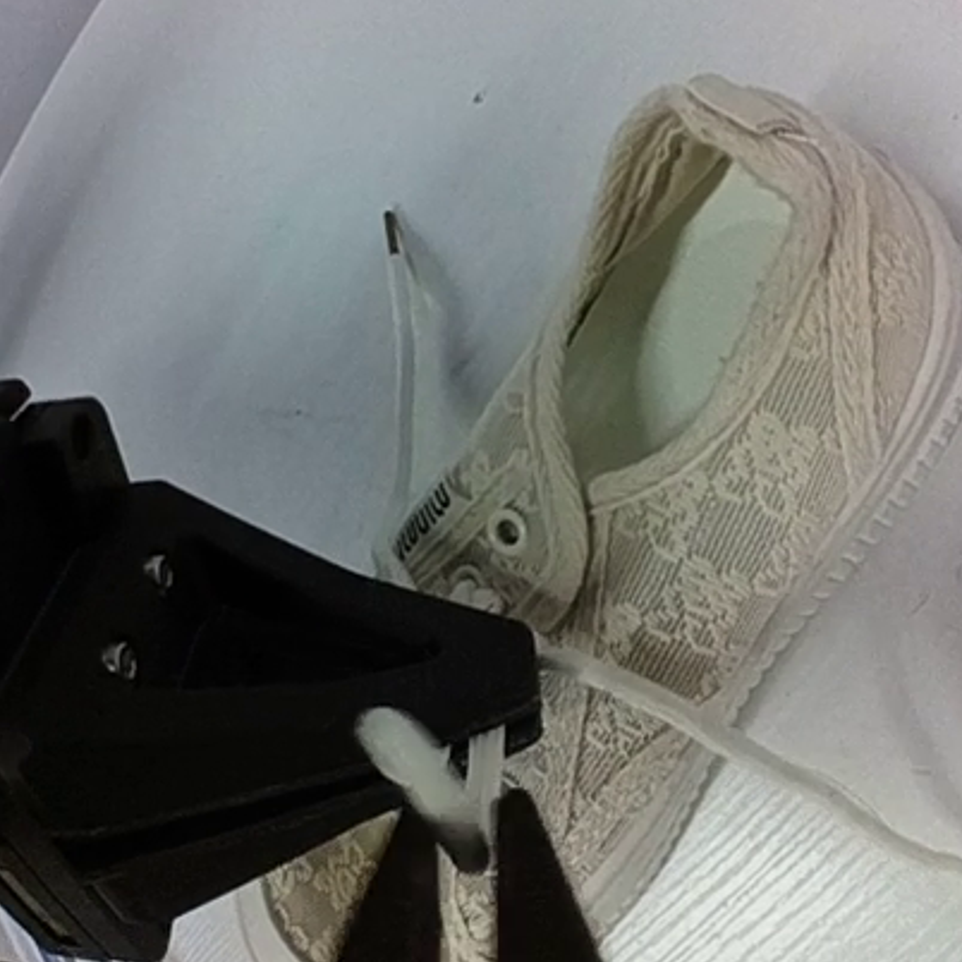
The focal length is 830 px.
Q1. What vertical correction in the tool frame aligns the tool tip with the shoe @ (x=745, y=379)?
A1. 3.8 cm up

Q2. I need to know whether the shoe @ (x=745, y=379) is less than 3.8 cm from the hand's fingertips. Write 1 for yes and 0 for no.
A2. 0

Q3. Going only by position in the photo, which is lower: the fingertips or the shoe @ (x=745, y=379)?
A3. the fingertips

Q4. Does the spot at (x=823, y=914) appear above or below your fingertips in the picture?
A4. below

